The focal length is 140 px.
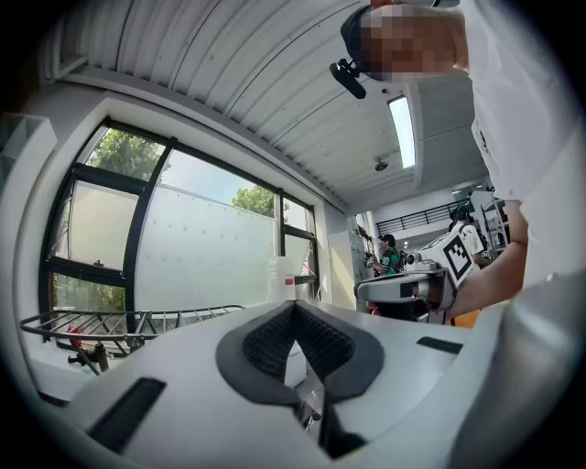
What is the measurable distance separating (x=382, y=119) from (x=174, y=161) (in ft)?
8.389

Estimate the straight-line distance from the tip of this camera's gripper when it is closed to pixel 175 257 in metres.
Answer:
1.474

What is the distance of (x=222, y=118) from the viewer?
1195 millimetres

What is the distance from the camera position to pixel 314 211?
9.776 feet

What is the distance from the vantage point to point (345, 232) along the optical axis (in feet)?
7.884

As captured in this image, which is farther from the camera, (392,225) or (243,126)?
(392,225)

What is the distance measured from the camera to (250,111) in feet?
4.043

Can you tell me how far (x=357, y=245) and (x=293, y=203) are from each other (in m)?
1.490

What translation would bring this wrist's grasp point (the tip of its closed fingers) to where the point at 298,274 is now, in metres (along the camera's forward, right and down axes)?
(2.226, 0.079, 0.655)

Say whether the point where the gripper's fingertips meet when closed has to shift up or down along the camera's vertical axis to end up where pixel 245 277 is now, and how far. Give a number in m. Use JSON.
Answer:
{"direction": "down", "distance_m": 0.477}

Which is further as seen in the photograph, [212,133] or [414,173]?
[414,173]

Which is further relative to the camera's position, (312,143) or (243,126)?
(312,143)

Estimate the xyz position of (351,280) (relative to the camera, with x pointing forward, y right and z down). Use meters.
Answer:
(2.149, 0.974, 0.793)

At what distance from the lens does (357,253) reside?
244.5 cm

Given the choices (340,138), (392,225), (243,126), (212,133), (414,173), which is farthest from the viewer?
(392,225)

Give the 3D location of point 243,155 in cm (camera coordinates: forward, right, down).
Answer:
(153.8, -62.4, -98.2)

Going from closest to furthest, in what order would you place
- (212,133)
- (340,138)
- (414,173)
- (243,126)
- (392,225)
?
1. (212,133)
2. (243,126)
3. (340,138)
4. (414,173)
5. (392,225)

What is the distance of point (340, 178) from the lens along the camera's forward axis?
8.480 feet

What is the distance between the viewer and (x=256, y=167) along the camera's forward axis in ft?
5.812

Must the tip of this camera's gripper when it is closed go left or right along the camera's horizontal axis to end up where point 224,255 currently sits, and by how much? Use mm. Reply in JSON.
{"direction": "left", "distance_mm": 775}

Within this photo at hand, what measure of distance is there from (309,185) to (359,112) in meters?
1.422

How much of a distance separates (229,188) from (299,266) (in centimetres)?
169.7

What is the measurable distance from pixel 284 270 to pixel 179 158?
1.716m

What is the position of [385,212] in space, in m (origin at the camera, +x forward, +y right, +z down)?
(5.487, 4.168, -0.928)

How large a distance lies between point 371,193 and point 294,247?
8.066 feet

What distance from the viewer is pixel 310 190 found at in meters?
2.555

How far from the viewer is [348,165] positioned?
2.207m
